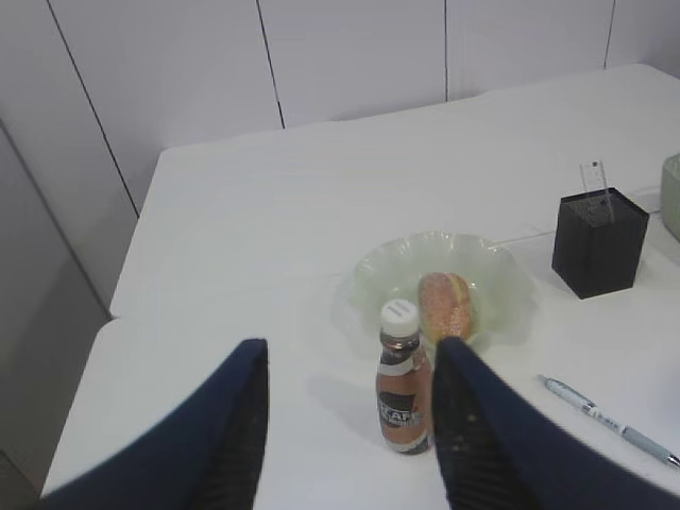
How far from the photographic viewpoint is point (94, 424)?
596 mm

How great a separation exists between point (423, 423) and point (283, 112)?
2.976ft

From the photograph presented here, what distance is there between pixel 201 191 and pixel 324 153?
269mm

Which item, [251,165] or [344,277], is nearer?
[344,277]

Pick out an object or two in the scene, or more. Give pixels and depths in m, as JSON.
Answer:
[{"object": "coffee bottle", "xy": [404, 393], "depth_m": 0.462}]

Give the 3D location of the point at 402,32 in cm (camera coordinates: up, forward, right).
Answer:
(45.8, 117.0, 13.5)

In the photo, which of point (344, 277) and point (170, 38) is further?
point (170, 38)

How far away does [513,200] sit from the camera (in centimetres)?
87.0

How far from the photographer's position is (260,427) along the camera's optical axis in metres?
0.111

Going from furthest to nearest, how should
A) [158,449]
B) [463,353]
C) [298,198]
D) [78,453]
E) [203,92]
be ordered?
[203,92], [298,198], [78,453], [463,353], [158,449]

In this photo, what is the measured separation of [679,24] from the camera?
1258 mm

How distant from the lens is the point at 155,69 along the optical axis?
113.5 cm

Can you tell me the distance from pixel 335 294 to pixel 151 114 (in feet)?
2.367

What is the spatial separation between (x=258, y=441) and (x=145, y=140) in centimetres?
122.8

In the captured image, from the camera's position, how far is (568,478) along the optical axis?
2.65 inches

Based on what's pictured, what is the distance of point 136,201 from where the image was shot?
1314mm

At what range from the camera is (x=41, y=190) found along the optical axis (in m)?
1.268

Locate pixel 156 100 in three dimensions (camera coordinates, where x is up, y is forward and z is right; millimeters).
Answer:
(307, 1174, -412)
